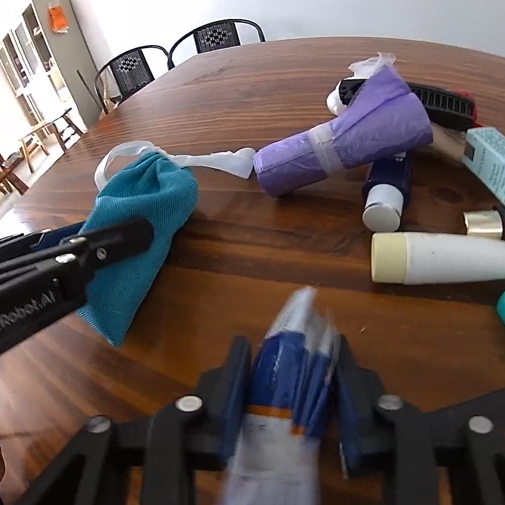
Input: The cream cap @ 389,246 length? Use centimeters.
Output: 2.1 centimeters
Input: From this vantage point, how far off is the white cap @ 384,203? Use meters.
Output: 0.141 meters
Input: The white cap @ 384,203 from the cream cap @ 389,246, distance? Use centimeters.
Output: 3.2 centimeters
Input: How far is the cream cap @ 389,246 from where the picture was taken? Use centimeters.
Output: 11.9 centimeters
